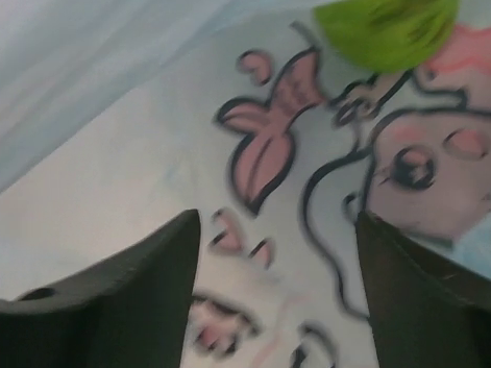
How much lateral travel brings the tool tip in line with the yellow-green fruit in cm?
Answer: right by 5.8
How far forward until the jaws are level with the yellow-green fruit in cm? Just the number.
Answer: 10.8
